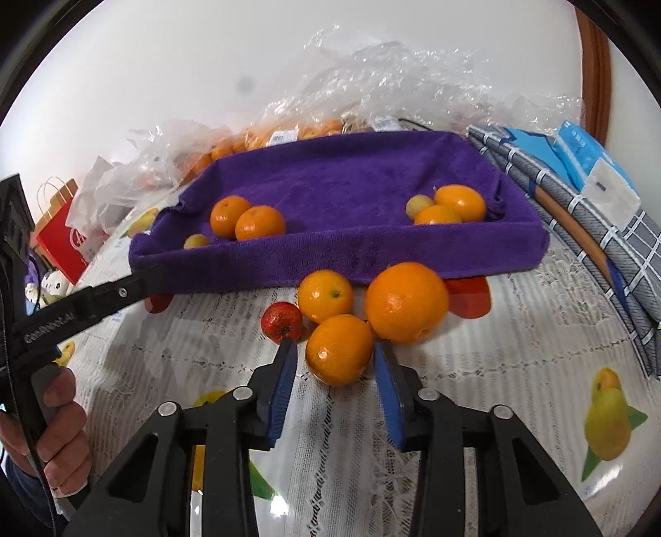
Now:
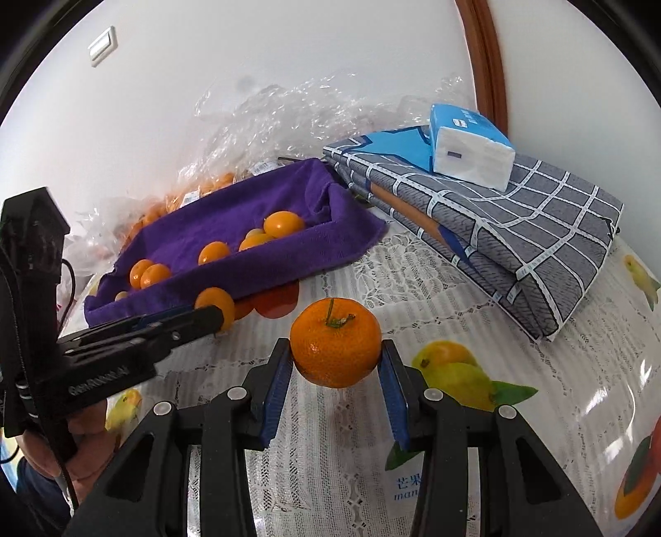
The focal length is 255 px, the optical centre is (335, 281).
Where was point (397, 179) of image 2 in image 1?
[574, 197]
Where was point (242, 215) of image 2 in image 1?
[367, 171]
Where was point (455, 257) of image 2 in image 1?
[610, 290]
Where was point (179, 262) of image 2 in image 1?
[287, 209]
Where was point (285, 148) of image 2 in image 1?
[412, 111]
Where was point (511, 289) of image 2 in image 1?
[648, 333]
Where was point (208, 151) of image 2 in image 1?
[309, 91]
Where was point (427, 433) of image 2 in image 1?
on the gripper
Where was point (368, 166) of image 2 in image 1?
[540, 169]
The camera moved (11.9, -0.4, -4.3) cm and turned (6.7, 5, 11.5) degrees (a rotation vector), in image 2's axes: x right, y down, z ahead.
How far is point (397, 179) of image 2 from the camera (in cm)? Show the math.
In image 1: (574, 197)
Lens distortion: too large to triangulate
Estimated depth: about 20.2 cm
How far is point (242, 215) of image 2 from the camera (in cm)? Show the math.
In image 1: (367, 171)
Lens distortion: too large to triangulate
Estimated depth: about 32.3 cm
